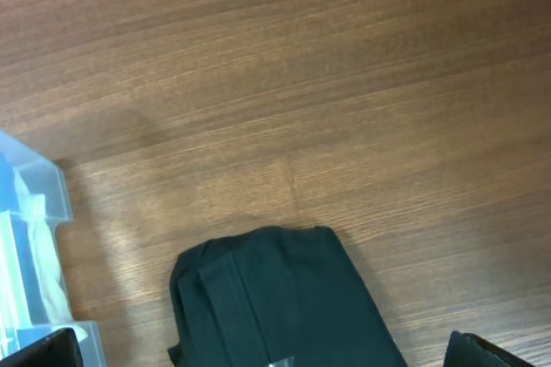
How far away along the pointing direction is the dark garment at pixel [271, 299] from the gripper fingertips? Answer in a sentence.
The approach depth from the fingertips to the dark garment at pixel [271, 299] is about 18.5 cm.

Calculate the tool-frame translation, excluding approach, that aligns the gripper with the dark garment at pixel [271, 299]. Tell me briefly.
Go 0.2 cm left and 12.7 cm down.

